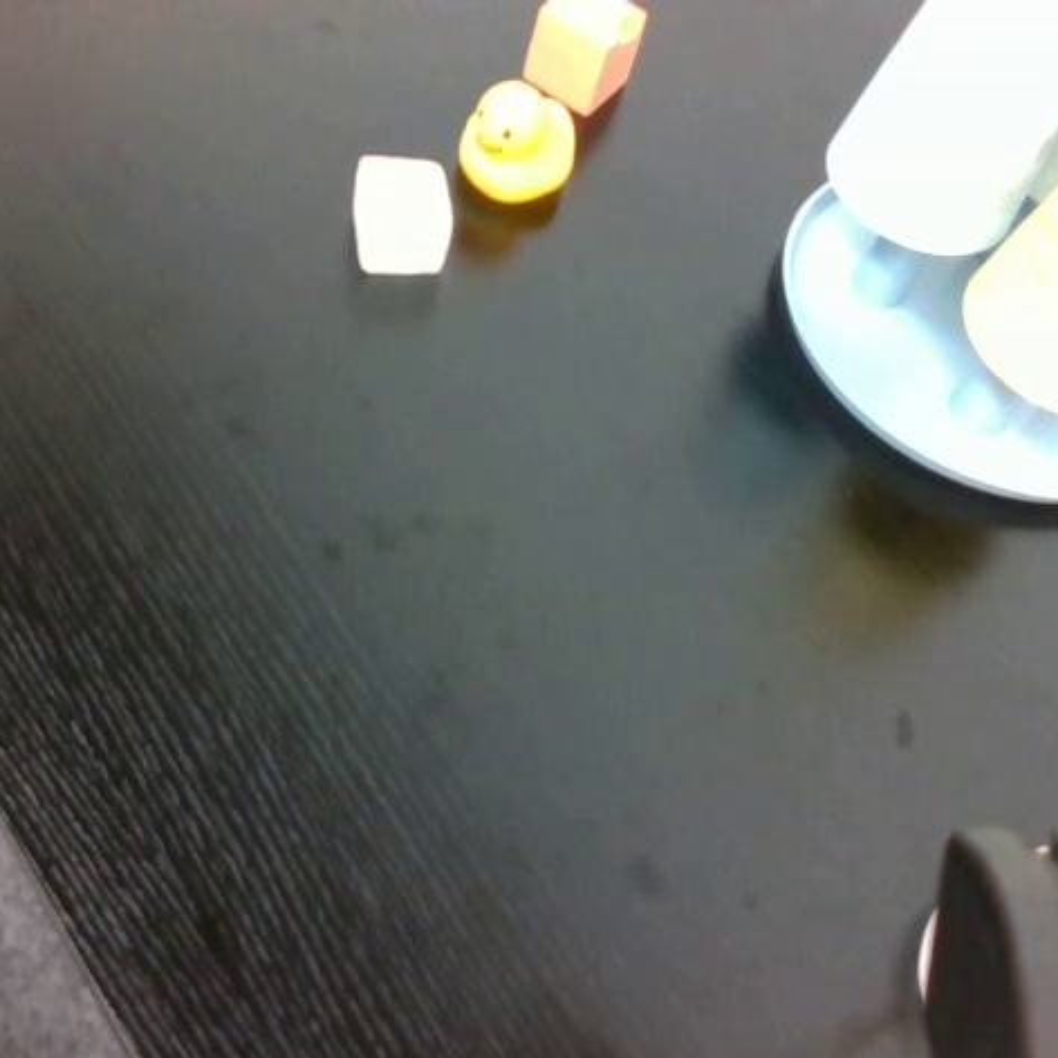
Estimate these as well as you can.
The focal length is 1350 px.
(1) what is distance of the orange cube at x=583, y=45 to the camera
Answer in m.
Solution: approx. 0.602 metres
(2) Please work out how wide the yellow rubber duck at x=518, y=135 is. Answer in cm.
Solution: approx. 5.0 centimetres
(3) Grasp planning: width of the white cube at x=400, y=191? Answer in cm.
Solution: approx. 4.0 centimetres
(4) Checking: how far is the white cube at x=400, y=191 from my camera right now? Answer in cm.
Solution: approx. 56.0 centimetres
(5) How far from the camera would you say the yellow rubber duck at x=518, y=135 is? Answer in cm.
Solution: approx. 58.6 centimetres
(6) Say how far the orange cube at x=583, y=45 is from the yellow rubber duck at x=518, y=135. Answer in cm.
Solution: approx. 5.5 centimetres
